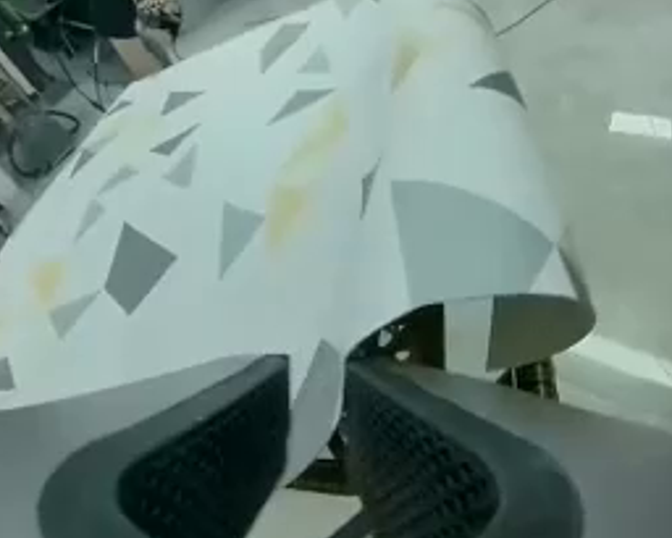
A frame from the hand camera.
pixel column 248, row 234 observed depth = 29.6cm.
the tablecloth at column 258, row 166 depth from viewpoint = 32.7cm.
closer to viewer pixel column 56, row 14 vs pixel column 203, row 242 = Pixel column 203, row 242.
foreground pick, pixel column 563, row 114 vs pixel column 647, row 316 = Pixel column 647, row 316.
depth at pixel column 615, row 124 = 101.8cm.
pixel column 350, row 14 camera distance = 41.7cm.
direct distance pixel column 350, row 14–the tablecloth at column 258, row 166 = 25.4cm.
